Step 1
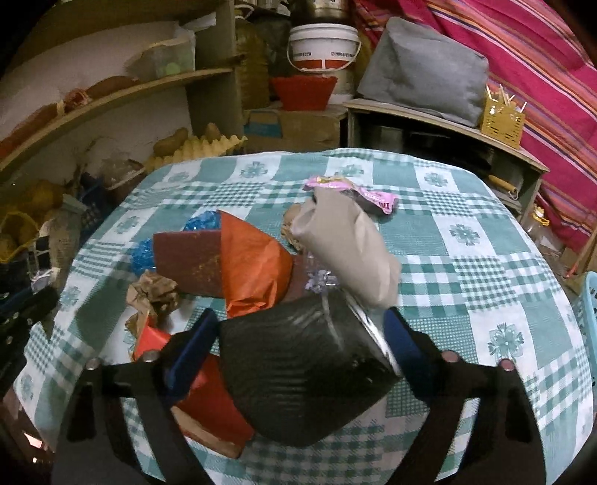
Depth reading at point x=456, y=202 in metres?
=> 0.293 meters
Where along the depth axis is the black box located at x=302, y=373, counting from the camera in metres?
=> 0.083 meters
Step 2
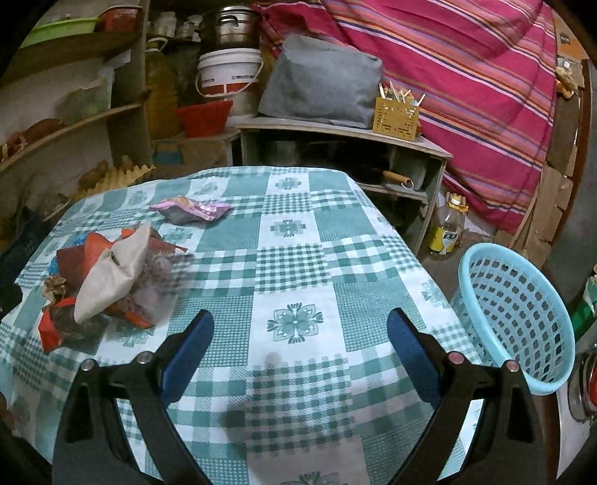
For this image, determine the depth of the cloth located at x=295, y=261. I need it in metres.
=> 0.263 meters
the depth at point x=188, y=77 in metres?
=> 0.804 meters
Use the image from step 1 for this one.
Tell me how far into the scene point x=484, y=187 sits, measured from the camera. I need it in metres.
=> 0.330 meters
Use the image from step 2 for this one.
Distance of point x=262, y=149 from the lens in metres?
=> 0.885 meters
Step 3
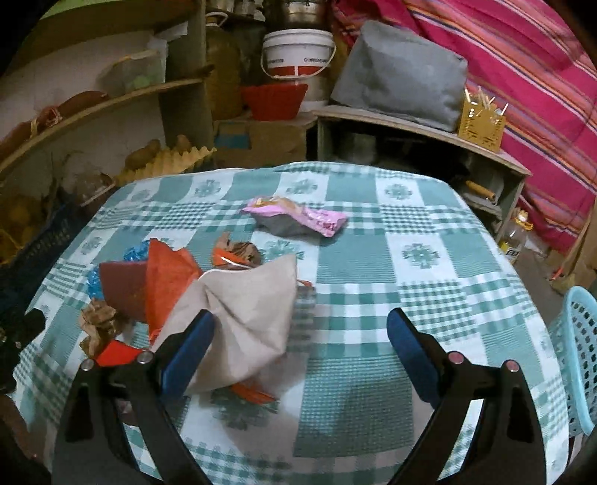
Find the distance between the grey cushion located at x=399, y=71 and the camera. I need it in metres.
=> 0.537 meters
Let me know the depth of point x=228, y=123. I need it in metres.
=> 0.674 meters
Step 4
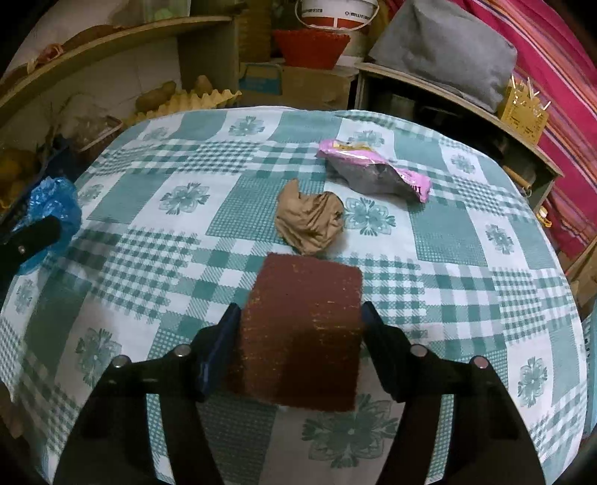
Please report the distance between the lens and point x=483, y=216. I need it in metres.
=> 0.197 meters
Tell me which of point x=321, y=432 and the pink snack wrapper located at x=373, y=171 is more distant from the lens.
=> The pink snack wrapper located at x=373, y=171
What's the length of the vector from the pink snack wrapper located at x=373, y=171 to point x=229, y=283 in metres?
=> 0.135 meters
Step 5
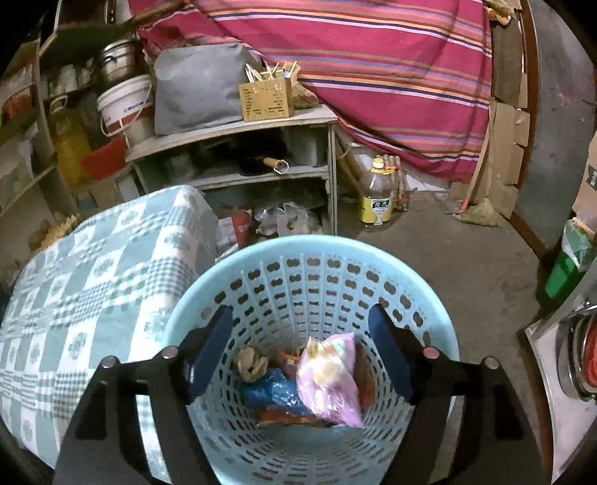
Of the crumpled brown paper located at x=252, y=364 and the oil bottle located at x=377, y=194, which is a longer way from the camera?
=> The oil bottle
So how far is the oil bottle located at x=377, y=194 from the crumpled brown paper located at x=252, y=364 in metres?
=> 0.887 meters
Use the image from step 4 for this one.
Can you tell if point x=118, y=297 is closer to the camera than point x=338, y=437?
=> No
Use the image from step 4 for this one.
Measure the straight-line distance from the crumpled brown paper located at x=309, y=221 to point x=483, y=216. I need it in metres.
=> 0.214 meters
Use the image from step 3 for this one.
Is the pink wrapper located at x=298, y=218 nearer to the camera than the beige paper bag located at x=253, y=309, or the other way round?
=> The beige paper bag
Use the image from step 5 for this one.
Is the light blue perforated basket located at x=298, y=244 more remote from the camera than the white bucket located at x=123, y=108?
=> No
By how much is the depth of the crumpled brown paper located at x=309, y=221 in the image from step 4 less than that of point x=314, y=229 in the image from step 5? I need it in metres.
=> 0.864 meters
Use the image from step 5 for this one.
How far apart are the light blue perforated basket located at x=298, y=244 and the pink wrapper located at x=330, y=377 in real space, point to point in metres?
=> 0.154 meters
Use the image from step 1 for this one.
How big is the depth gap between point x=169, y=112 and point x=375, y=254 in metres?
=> 0.543 meters
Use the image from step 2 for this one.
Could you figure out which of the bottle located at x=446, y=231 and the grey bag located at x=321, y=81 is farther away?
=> The bottle
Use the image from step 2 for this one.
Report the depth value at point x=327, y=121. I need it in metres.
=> 0.760 meters
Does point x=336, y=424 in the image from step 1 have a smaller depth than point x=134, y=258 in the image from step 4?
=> Yes
